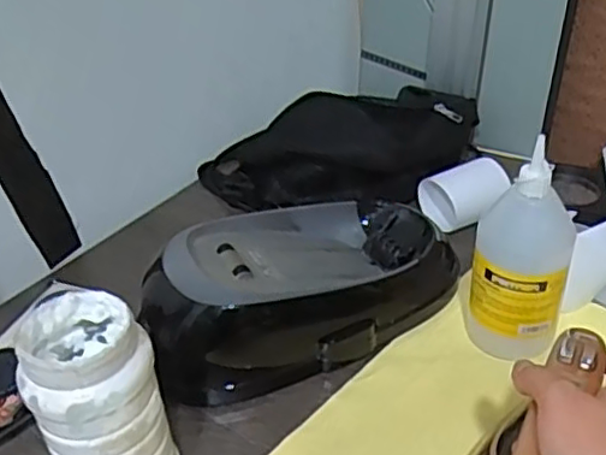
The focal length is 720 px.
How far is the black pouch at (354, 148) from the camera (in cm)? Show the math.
Opposite edges: (200, 167), (474, 151)
Physical size ≈ 31.4 cm
Apparent size = √((474 - 200)² + (167 - 151)²) = 274 px
Distance = focal length · physical size / apparent size = 720 · 31.4 / 274 = 82.5 cm
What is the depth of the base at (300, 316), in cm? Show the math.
Opposite edges: (152, 339), (450, 242)
Physical size ≈ 28.1 cm
Apparent size = √((450 - 152)² + (339 - 242)²) = 313 px
Distance = focal length · physical size / apparent size = 720 · 28.1 / 313 = 64.6 cm
